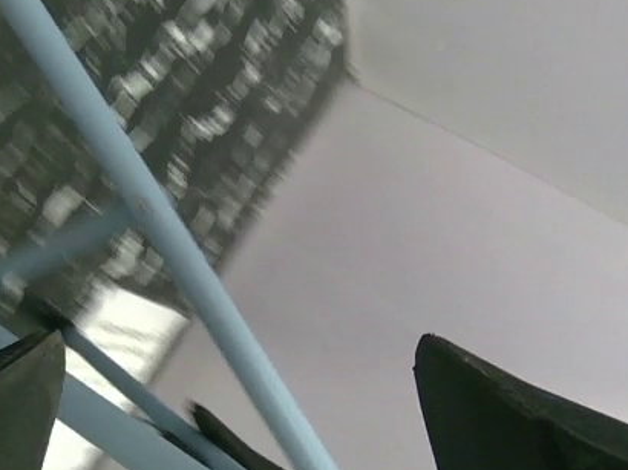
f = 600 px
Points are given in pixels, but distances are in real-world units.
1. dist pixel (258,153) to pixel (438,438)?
~54.6 cm
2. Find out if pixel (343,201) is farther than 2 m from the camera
nope
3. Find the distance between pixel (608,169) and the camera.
~71.2 cm
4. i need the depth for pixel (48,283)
~41.3 cm
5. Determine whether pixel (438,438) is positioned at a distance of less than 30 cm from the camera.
yep
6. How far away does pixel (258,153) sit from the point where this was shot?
~65.6 cm
